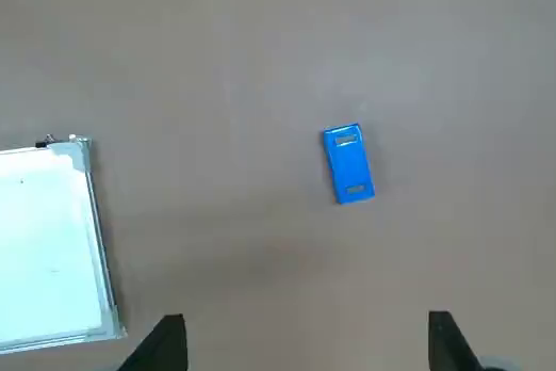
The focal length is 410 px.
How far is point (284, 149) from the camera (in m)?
0.61
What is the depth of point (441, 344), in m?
0.12
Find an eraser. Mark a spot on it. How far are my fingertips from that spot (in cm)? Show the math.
Where the fingertips would meet: at (311, 314), depth ≈ 15.6 cm
Eraser: at (349, 163), depth ≈ 58.7 cm
Forward = object depth - fingertip depth = 58.7 - 15.6 = 43.1 cm
Right of the fingertips ≈ 3.1 cm
Down from the fingertips ≈ -6.4 cm
Total distance = √(forward² + right² + down²) = √(43.1² + 3.1² + (-6.4)²) = 43.7 cm
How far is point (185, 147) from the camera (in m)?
0.60
